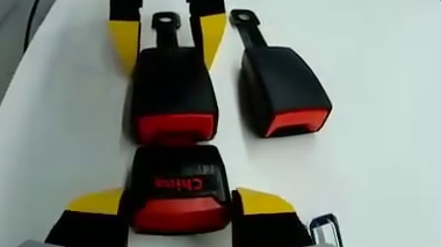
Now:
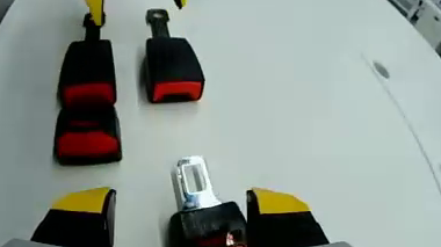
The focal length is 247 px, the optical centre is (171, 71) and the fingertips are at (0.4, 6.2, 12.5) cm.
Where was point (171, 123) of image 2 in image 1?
[286, 163]
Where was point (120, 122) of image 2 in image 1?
[225, 170]
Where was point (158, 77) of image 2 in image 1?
[273, 104]
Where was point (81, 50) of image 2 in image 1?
[156, 62]
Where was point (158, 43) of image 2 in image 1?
[260, 56]
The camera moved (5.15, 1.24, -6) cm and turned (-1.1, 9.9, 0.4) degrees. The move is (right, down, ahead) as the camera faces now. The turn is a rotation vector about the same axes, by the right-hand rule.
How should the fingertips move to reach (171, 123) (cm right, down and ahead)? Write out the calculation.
Same point in image 1: (286, 163)
Lens distortion: too large to triangulate
Estimated depth ≈ 21.7 cm
Right of the camera = (x − centre x) × depth / focal length = (171 − 171) × 21.7 / 247 = 0.0 cm
Down from the camera = (y − centre y) × depth / focal length = (123 − 71) × 21.7 / 247 = 4.6 cm
Offset = (right, down, depth) − fingertips = (0.0, 4.6, 21.7) − (0.4, 6.2, 12.5) = (-0.4, -1.6, 9.2) cm
Between the fingers? no
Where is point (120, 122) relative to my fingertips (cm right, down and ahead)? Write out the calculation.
Same point in image 1: (225, 170)
Lens distortion: small
Without the rotation = (225, 170) rotated by (1.1, -9.9, -0.4) degrees = (182, 162)
Shift in x = 182 − 120 = 62 px
Pixels from centre = 182 − 171 = 11 px
Depth = (focal length × move right − pixels from centre × move ahead) / shift = (247 × 5.15 − 11 × (-6)) / 62 = (1272.05 − (-66)) / 62 = 1338.05 / 62 = 21.6 cm
Right of the camera ≈ -4.7 cm
Down from the camera ≈ 4.6 cm
Offset = (right, down, depth) − fingertips = (-4.7, 4.6, 21.6) − (0.4, 6.2, 12.5) = (-5.1, -1.6, 9.1) cm
Between the fingers? no
